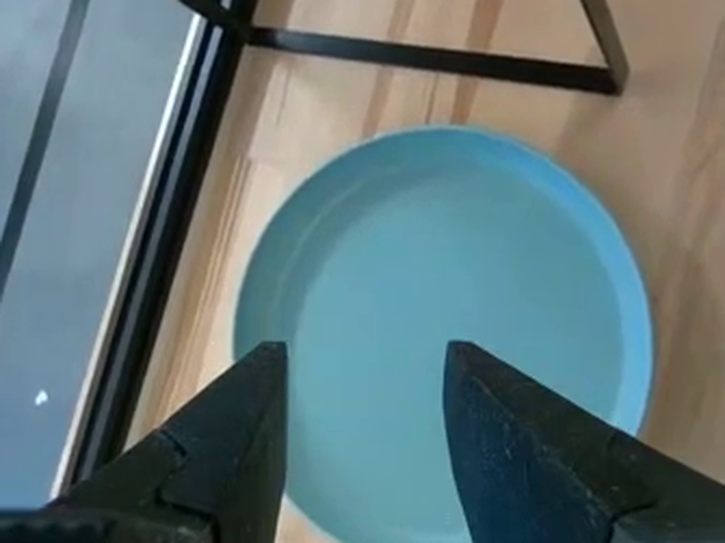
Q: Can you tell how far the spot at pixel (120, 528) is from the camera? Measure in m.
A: 0.035
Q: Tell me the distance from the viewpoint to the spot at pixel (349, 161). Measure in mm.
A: 327
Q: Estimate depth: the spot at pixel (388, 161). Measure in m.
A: 0.326
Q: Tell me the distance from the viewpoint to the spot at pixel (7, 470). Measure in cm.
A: 166.9
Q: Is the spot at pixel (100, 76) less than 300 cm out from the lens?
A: Yes
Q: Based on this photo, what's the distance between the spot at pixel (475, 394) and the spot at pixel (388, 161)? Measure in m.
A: 0.244
